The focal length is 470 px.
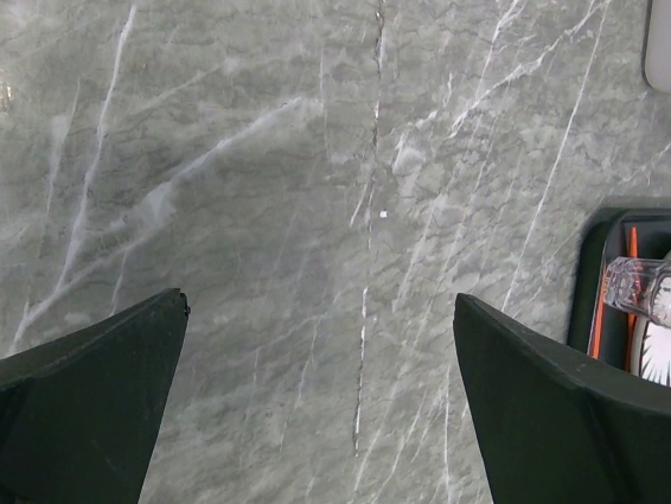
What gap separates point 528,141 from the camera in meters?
0.323

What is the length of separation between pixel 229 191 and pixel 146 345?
4.07 inches

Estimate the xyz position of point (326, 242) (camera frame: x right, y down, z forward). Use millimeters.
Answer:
(-5, -5, 243)

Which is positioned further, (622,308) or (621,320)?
(621,320)

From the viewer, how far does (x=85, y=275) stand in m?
0.182

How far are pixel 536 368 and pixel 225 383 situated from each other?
0.561ft

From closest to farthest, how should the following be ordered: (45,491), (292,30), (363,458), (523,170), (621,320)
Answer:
(45,491) < (292,30) < (363,458) < (523,170) < (621,320)

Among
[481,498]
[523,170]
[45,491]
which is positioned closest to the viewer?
[45,491]

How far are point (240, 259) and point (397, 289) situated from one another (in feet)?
0.339

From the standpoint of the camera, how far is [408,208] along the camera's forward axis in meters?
0.271

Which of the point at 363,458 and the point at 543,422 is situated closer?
the point at 543,422

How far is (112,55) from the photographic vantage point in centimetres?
17.3

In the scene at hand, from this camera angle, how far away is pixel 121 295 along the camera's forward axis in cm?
19.1

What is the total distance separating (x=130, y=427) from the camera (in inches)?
4.36

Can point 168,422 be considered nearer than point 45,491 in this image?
No

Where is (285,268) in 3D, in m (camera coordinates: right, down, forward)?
(-0.025, 0.008, 0.233)

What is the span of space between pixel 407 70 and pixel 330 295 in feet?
0.426

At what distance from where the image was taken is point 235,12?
0.195 m

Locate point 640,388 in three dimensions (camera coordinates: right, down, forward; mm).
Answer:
(50, 22, 76)

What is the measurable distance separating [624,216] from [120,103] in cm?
37.0

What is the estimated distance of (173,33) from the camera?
0.602 feet

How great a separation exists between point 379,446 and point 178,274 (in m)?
0.176

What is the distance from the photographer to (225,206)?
0.209 meters
